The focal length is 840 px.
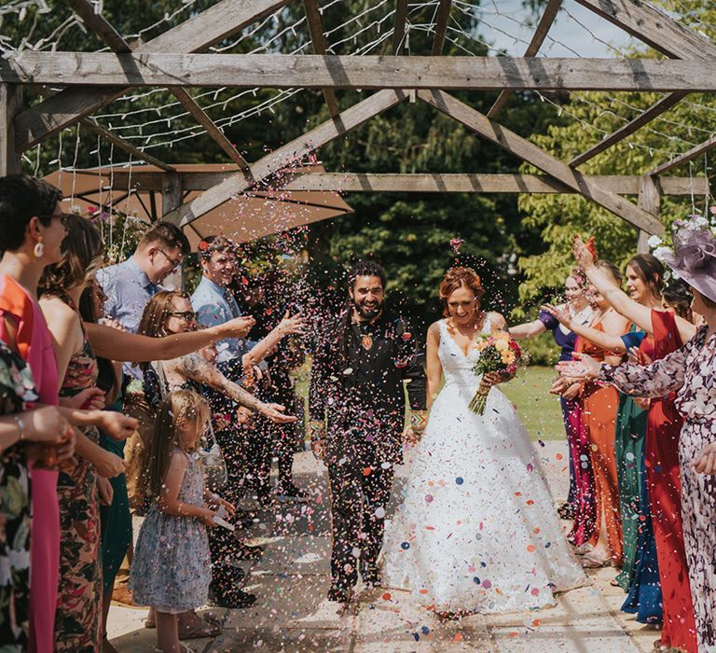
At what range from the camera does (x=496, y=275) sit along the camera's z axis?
953 inches

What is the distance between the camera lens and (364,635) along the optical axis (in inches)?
160

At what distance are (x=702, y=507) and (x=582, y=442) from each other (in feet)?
7.83

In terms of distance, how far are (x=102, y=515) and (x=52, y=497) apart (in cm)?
116

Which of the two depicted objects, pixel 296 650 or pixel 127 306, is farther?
pixel 127 306

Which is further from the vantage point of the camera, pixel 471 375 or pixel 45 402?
pixel 471 375

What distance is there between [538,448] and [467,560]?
18.0ft

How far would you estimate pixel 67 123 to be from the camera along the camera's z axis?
410 cm

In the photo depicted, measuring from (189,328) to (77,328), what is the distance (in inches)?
48.2

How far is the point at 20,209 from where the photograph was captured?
2381 mm

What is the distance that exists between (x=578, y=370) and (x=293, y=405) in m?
3.20

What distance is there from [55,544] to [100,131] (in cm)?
460

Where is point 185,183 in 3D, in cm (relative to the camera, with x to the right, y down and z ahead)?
(-174, -144, 841)

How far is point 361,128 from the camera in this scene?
24109 millimetres

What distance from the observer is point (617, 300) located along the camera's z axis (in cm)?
380

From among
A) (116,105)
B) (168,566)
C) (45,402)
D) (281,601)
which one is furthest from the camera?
(116,105)

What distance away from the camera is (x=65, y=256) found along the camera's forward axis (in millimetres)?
2805

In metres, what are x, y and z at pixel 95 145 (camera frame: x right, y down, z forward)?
(-5.56, -3.83, 17.78)

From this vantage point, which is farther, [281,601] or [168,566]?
[281,601]

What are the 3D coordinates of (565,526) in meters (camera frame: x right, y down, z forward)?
(1.51, 1.45, 6.10)

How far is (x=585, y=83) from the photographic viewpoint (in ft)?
13.9

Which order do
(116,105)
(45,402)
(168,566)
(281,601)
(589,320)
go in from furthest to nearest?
1. (116,105)
2. (589,320)
3. (281,601)
4. (168,566)
5. (45,402)

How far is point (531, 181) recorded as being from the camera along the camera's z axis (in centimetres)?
872
